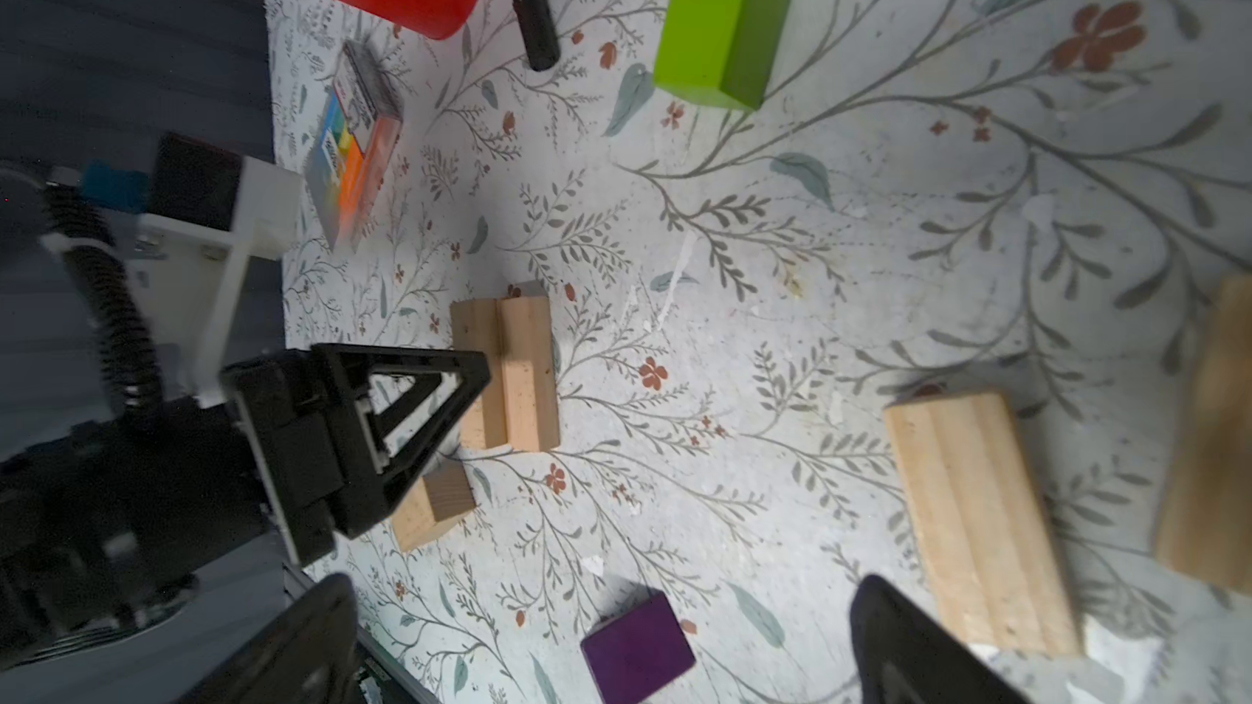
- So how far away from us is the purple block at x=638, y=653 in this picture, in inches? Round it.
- 8 in
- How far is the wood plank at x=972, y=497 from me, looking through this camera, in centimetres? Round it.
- 13 cm
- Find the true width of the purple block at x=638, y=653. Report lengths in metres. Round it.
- 0.04 m
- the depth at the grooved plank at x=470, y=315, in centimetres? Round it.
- 26 cm
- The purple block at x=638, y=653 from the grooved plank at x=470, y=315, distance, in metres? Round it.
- 0.17 m
